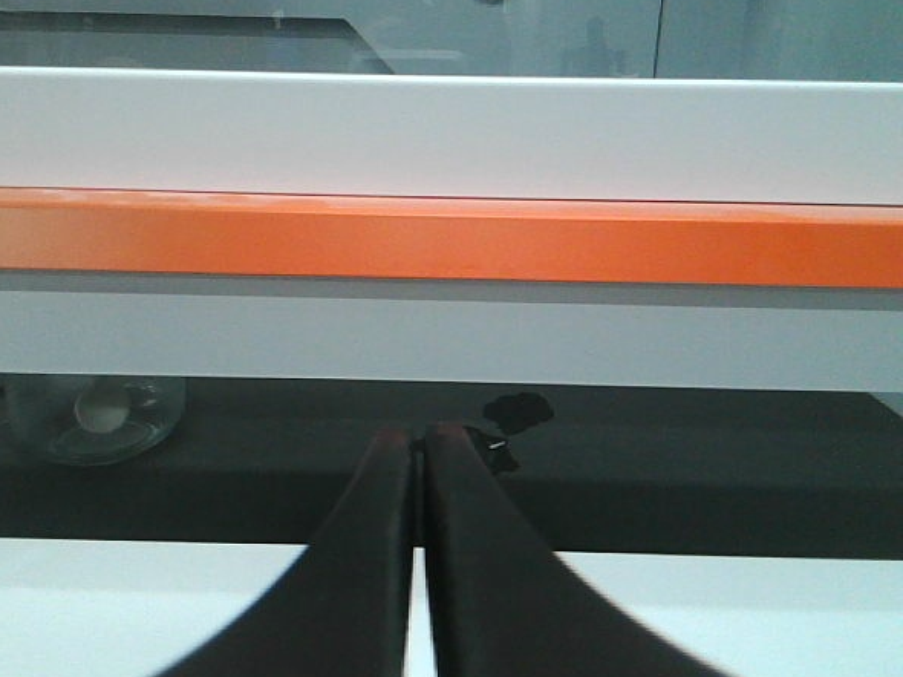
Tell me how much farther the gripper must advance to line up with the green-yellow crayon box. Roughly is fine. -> No green-yellow crayon box in view.
